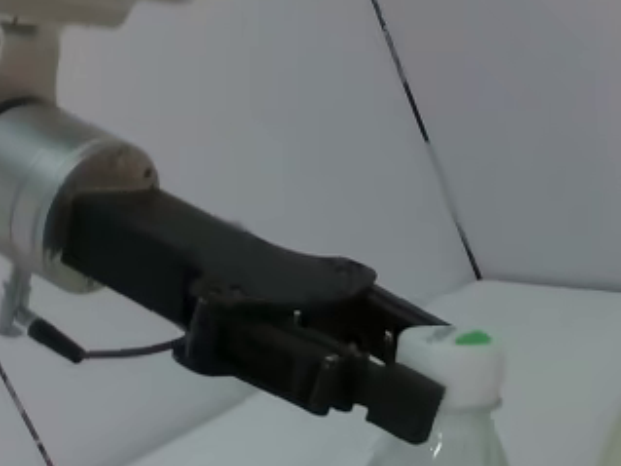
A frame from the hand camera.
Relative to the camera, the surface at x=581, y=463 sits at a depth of 62.6 centimetres.
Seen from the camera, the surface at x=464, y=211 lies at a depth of 102.5 centimetres.
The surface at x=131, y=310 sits 94.8 centimetres from the camera.
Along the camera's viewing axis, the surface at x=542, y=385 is 75.3 centimetres out.
